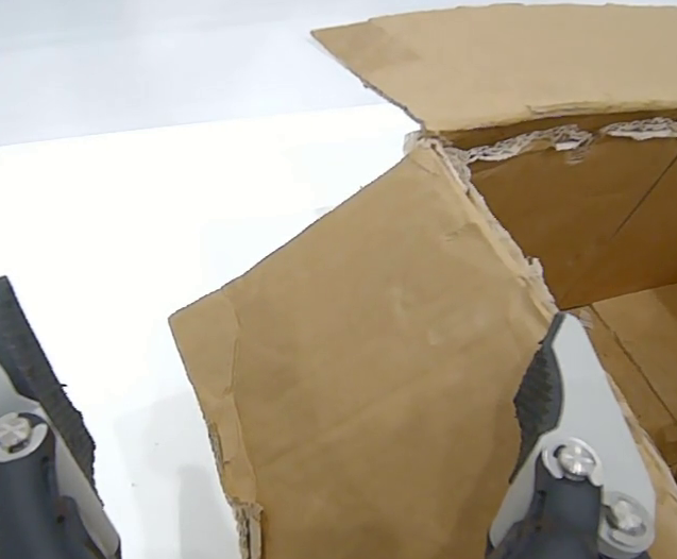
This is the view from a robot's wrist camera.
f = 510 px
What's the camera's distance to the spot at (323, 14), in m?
That's 1.969 meters.
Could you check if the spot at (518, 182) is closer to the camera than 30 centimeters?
yes
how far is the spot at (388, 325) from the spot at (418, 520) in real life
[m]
Approximately 0.050 meters.
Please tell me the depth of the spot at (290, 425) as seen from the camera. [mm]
It's about 141 millimeters away.
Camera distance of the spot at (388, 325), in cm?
It's about 14.3 centimeters away.
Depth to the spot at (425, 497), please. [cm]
I'd estimate 12.1 centimeters.
